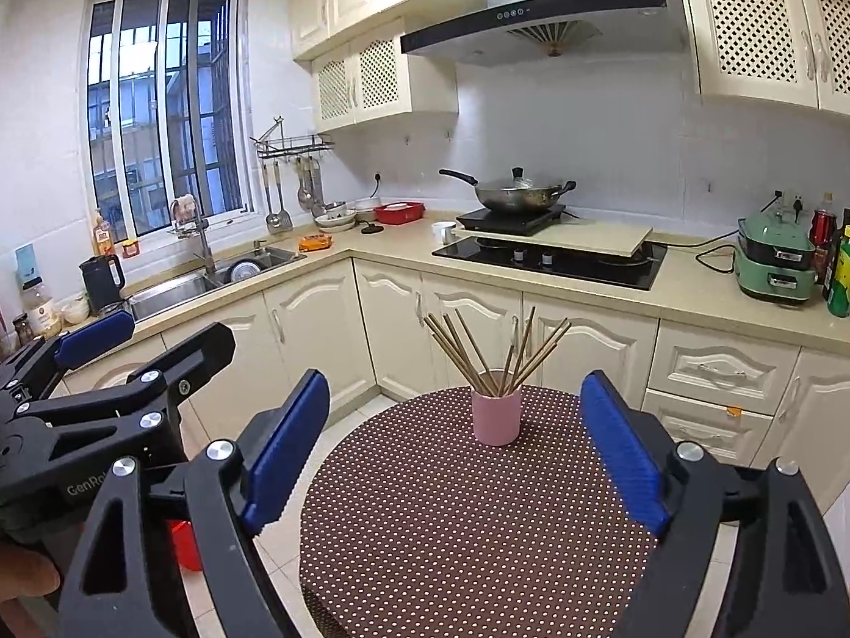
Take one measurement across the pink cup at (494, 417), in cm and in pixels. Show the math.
Actual span: about 7.5 cm
Opposite edges: (472, 417), (520, 418)
Span in pixels = sqrt((520 - 472)^2 + (418 - 417)^2) = 48 px
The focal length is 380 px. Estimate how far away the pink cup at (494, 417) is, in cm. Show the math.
Depth = focal length * actual span / span in pixels = 380 * 7.5 / 48 = 59.4 cm
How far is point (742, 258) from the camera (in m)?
0.79
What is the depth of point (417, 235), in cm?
159.8
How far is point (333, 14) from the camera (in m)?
1.33
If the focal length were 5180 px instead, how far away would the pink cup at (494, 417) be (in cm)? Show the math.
Depth = focal length * actual span / span in pixels = 5180 * 7.5 / 48 = 809.4 cm
